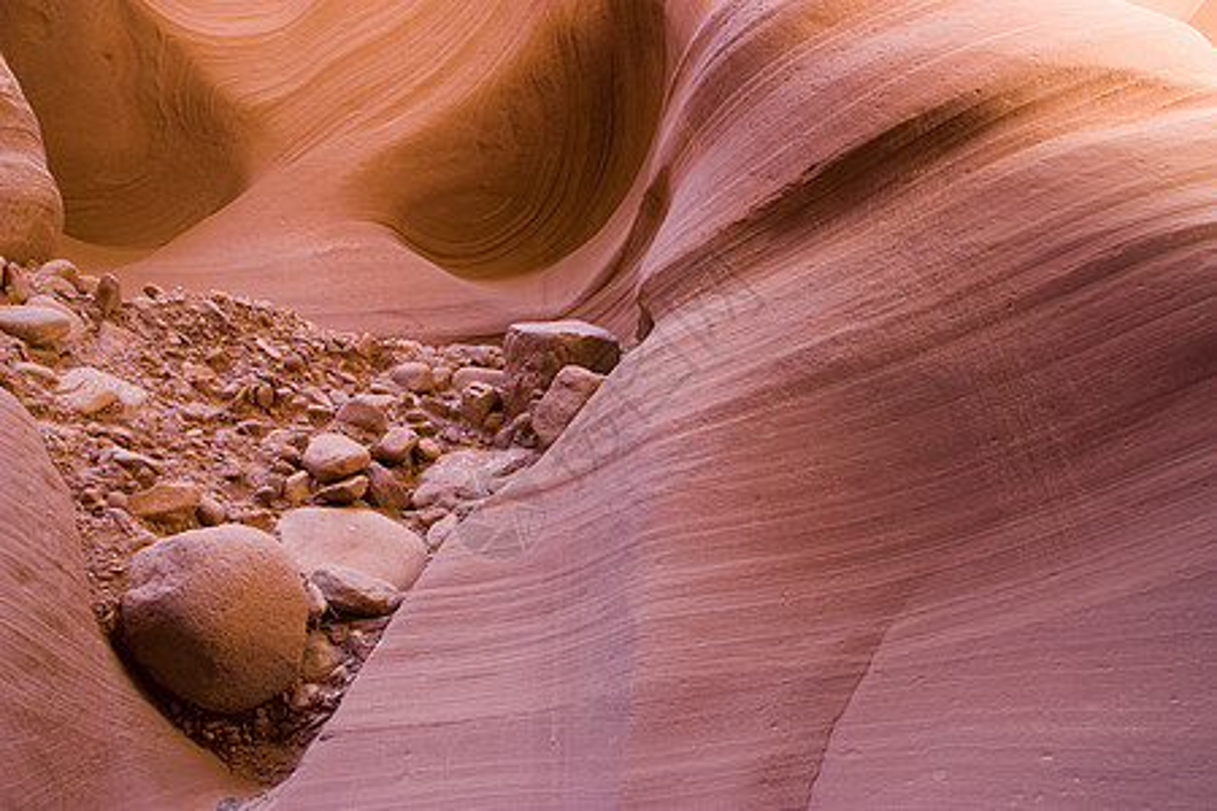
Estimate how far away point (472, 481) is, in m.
1.833
